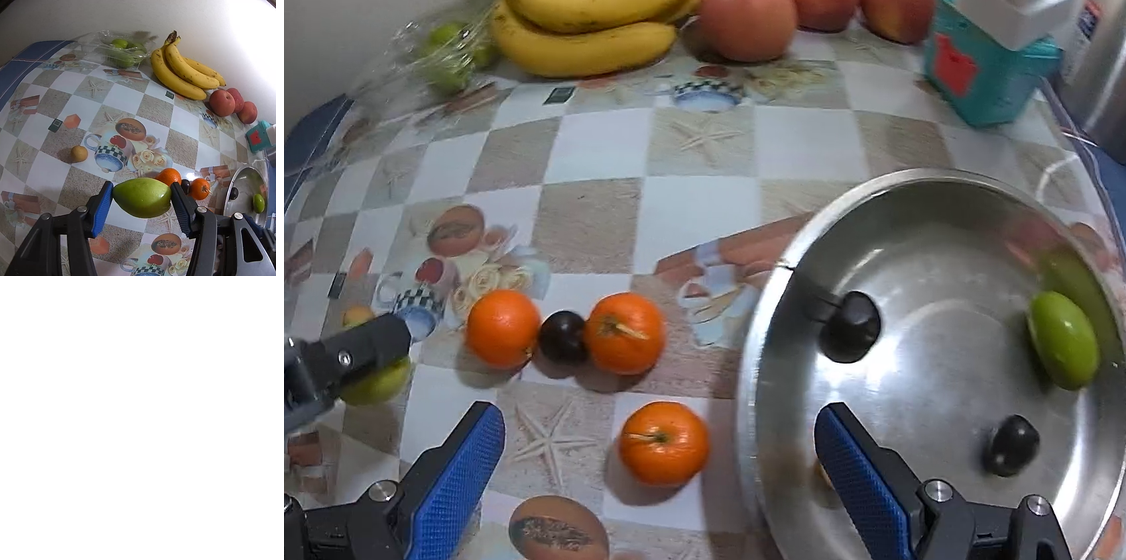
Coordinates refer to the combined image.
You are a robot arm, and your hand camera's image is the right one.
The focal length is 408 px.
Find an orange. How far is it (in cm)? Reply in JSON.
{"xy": [663, 443], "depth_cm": 15.3}
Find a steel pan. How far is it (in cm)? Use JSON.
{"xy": [792, 263], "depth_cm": 16.6}
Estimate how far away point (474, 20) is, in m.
0.324
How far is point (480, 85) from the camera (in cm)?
33.4
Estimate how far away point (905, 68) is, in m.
0.243
